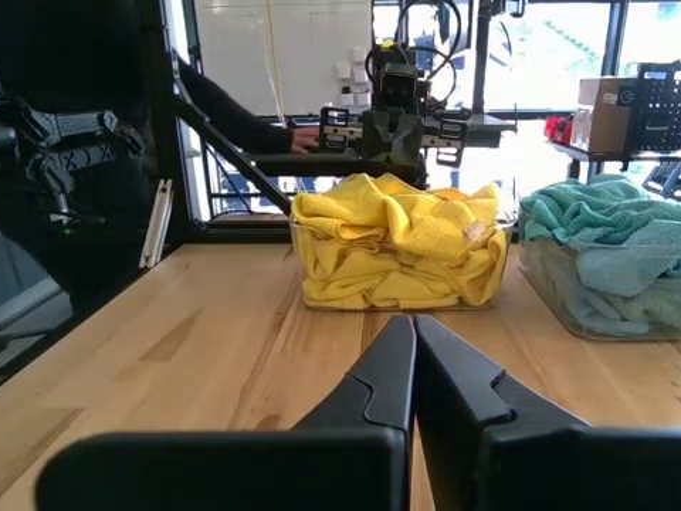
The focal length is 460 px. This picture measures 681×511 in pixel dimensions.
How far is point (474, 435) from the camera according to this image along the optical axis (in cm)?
6.0

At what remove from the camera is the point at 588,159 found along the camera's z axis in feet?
7.233

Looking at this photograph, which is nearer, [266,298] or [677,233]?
[677,233]

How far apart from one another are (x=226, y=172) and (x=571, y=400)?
2.144 ft

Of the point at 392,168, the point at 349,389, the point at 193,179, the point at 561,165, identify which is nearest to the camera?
the point at 349,389

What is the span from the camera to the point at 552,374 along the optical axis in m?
0.404

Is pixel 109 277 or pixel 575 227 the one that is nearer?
pixel 575 227

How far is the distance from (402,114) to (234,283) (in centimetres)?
31.1

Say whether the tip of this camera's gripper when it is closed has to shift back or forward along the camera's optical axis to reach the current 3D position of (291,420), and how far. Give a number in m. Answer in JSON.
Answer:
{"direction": "forward", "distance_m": 0.258}

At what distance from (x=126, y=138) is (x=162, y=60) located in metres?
0.169

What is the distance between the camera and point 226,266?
2.271 ft

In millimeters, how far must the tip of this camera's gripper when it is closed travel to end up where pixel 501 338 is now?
395

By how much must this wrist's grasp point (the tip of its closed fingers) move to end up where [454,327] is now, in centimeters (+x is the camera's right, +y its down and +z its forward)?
(10.7, 5.9, 38.6)

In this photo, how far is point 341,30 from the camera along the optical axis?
2185 mm

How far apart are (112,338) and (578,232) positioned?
20.43 inches

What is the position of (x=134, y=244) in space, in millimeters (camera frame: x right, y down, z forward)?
(-355, -18, 821)

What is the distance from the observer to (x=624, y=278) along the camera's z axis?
44.9 cm

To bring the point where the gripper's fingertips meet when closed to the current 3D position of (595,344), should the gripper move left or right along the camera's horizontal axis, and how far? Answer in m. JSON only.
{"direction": "right", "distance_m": 0.240}

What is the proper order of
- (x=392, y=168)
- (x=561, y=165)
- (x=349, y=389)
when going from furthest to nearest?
(x=561, y=165)
(x=392, y=168)
(x=349, y=389)

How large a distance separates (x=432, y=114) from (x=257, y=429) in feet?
1.424

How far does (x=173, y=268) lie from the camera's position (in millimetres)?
693

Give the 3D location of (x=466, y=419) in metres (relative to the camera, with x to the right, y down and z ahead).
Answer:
(0.018, 0.023, 0.063)

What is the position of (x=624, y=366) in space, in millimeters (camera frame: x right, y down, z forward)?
(265, 104, 408)

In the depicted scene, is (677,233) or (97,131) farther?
(97,131)

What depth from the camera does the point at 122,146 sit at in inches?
31.87

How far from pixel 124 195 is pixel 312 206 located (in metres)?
0.454

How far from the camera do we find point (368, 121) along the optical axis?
0.557 meters
